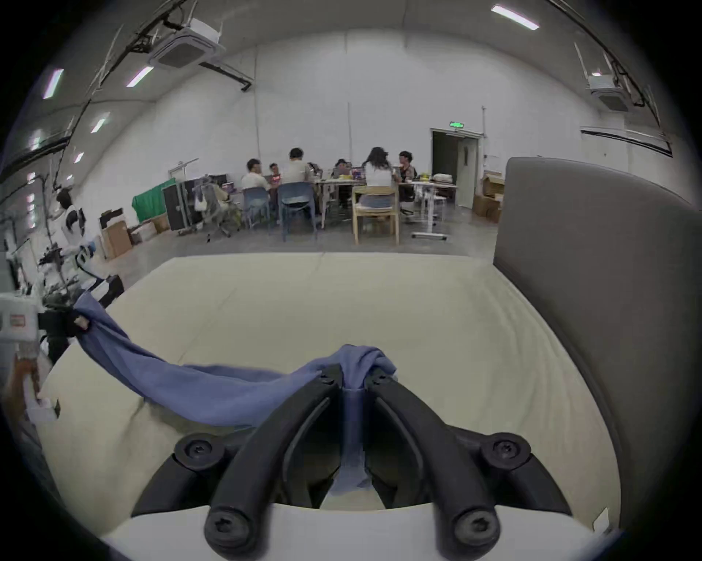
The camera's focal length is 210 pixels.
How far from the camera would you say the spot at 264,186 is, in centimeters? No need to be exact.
278 cm
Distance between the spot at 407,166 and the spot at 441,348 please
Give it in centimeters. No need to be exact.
357 cm
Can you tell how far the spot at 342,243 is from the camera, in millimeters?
2598 mm
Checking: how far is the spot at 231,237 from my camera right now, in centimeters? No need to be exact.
324 cm
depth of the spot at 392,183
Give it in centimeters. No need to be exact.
229 cm
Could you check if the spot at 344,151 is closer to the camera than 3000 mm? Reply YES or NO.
NO
